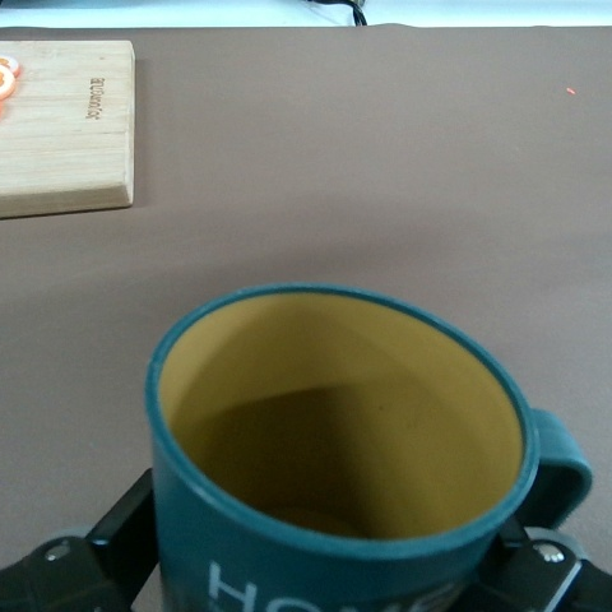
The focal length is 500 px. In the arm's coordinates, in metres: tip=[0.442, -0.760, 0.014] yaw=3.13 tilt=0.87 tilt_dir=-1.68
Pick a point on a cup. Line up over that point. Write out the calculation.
Cup: pixel (335, 422)
Where the gripper would land: (319, 498)
Error right in the image ≈ 0.003 m
Error up in the image ≈ 0.009 m
Image right, in the arm's axes = (cos(yaw), sin(yaw)) = (cos(3.13), sin(3.13)) = (-1.000, 0.012)
Image up, in the arm's axes = (-sin(yaw), cos(yaw)) = (-0.012, -1.000)
Move = error right · image right + error up · image up = 0.003 · (-1.000, 0.012) + 0.009 · (-0.012, -1.000) = (-0.003, -0.009) m
New position = tip + move = (0.442, -0.760) + (-0.003, -0.009) = (0.439, -0.769) m
Length of the move = √((-0.003)² + (-0.009)²) = 0.009 m
Lined up to begin with (within 0.02 m)? 0.009 < 0.02, so yes
